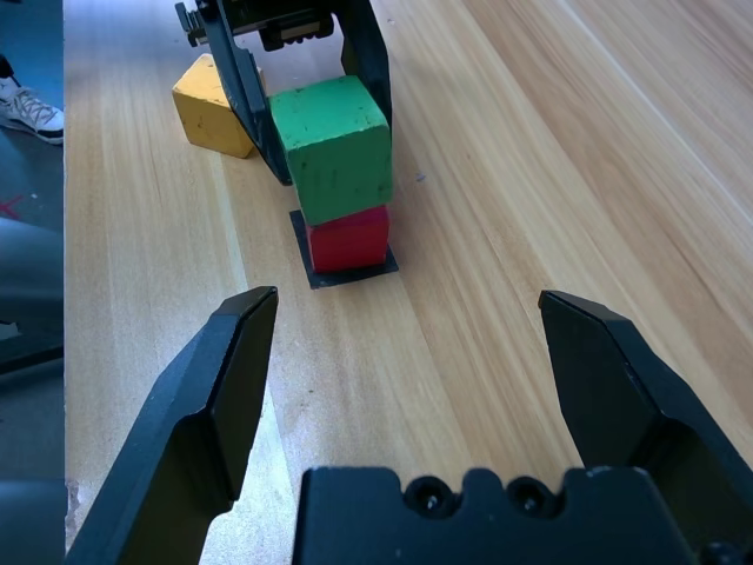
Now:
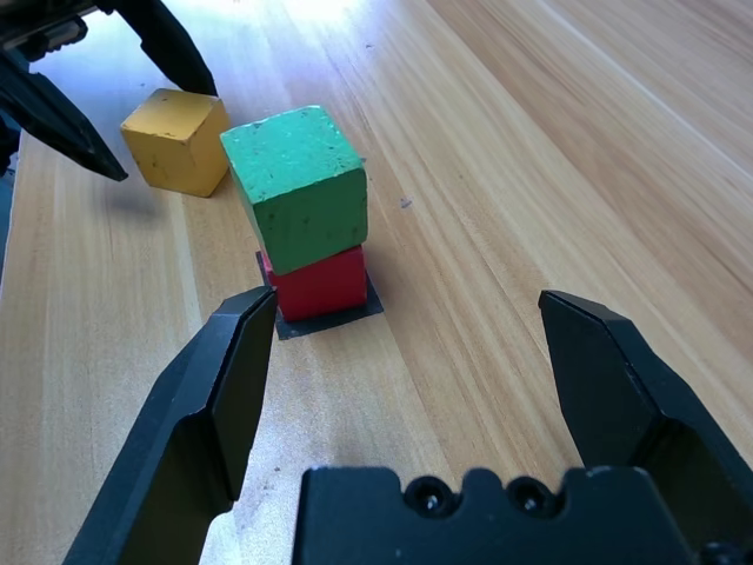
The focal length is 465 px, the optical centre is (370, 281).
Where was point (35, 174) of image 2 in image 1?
[83, 124]
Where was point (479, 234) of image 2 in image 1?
[481, 210]
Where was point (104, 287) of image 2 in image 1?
[156, 234]
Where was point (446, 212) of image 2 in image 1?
[454, 188]
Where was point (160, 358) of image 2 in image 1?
[210, 298]
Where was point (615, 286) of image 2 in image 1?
[590, 262]
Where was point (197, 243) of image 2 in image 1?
[236, 199]
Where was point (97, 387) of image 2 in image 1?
[158, 319]
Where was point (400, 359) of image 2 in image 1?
[411, 311]
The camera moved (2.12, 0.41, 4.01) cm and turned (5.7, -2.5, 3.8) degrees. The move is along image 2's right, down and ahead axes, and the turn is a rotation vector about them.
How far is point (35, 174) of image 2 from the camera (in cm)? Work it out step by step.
Match in image 1: (83, 124)
Lens distortion: small
Corrected for the turn = (83, 124) rotated by (-5.7, 2.5, -3.8) degrees = (109, 195)
Disparity in x = 109 − 35 = 74 px
Pixels from centre = 109 − 370 = -261 px
Depth = (focal length × move right − pixels from centre × move ahead) ÷ disparity = (465 × 2.12 − (-261) × 4.01) ÷ 74 = (985.8 − (-1046.61)) ÷ 74 = 2032.41 ÷ 74 = 27.5 cm
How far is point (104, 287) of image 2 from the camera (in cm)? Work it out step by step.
Match in image 1: (156, 234)
Lens distortion: small
Corrected for the turn = (156, 234) rotated by (-5.7, 2.5, -3.8) degrees = (180, 294)
Disparity in x = 180 − 104 = 76 px
Pixels from centre = 180 − 370 = -190 px
Depth = (focal length × move right − pixels from centre × move ahead) ÷ disparity = (465 × 2.12 − (-190) × 4.01) ÷ 76 = (985.8 − (-761.9)) ÷ 76 = 1747.7 ÷ 76 = 23.0 cm
